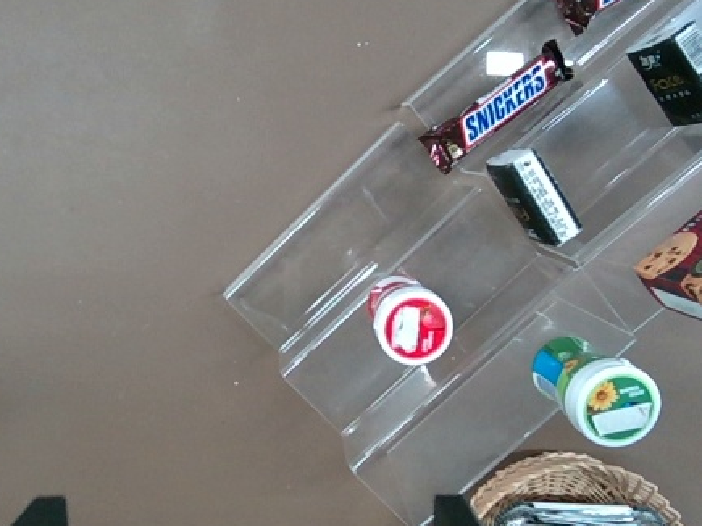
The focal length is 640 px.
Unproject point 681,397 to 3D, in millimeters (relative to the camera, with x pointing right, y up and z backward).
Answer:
(322, -133, -658)

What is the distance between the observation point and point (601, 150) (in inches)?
24.14

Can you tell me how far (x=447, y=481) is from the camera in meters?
0.56

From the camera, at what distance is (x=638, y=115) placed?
61.5 centimetres

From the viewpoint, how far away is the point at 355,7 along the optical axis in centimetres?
58.2

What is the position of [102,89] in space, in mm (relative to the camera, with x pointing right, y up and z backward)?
(-227, 159, -573)

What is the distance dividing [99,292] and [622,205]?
1.615 feet

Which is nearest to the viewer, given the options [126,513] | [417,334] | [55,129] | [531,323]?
[417,334]

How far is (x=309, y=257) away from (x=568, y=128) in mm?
262

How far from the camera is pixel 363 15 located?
584 mm

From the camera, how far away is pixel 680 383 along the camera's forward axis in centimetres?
65.6

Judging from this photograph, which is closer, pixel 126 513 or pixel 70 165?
pixel 70 165

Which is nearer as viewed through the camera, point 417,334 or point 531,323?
point 417,334

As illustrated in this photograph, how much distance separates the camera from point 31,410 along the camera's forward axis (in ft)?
1.99

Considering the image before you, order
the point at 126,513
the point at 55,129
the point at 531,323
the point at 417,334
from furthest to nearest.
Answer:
the point at 126,513 → the point at 55,129 → the point at 531,323 → the point at 417,334

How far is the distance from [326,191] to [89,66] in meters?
0.24

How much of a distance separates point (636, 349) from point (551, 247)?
229mm

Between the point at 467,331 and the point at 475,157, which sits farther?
the point at 467,331

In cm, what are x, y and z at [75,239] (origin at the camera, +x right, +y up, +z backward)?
(-26.1, 2.2, -58.9)

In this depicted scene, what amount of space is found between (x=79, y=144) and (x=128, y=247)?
0.10 meters

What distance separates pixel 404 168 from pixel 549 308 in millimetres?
180

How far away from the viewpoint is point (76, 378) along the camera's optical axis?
1.985 ft

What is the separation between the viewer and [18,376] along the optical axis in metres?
0.60
